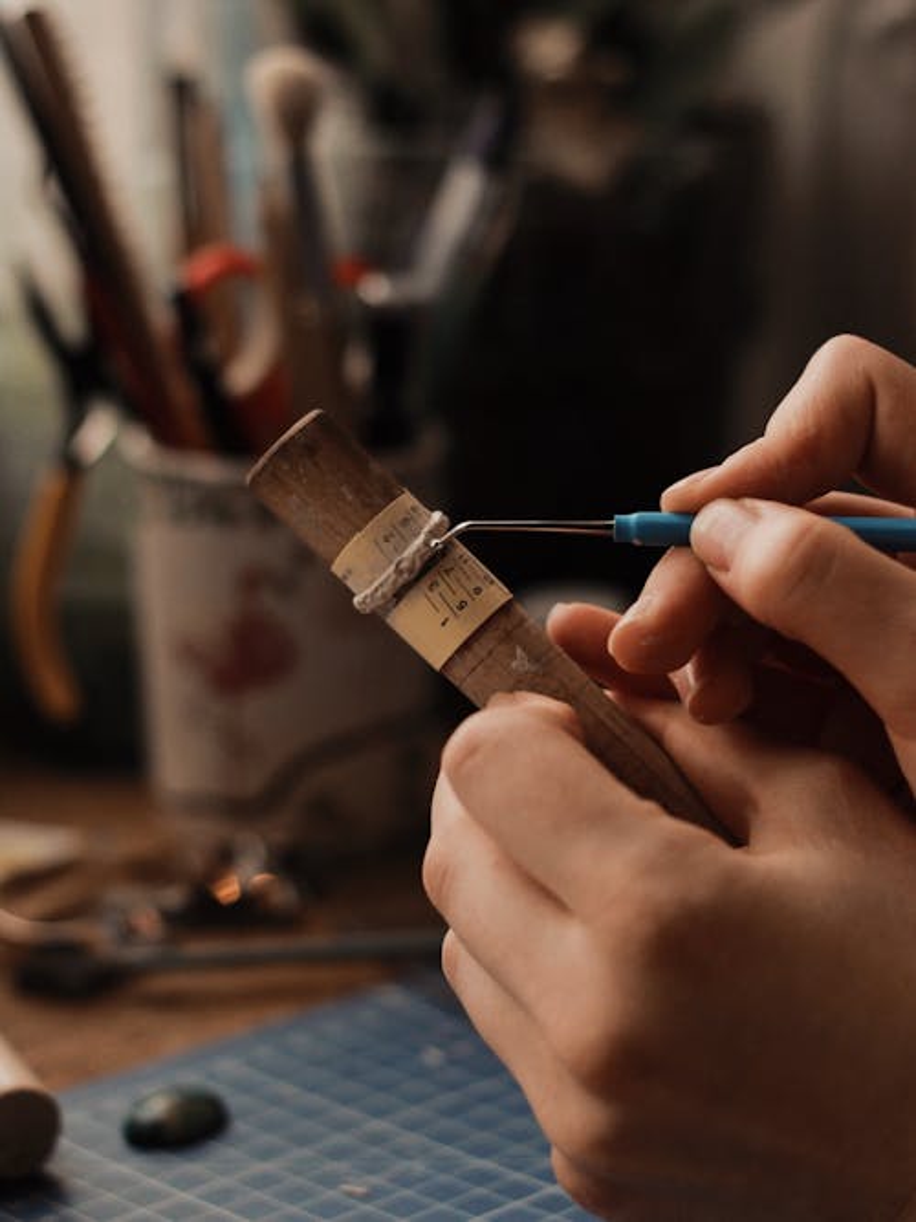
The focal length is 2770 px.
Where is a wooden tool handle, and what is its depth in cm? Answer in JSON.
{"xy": [495, 647], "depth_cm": 45.0}
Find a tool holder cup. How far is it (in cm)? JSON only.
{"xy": [268, 675], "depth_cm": 64.1}
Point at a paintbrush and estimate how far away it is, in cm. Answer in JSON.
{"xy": [297, 229], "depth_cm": 63.8}
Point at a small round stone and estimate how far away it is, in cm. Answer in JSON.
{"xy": [174, 1118], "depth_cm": 53.4}
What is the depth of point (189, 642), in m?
0.643
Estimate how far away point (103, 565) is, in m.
0.725
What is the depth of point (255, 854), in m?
0.652
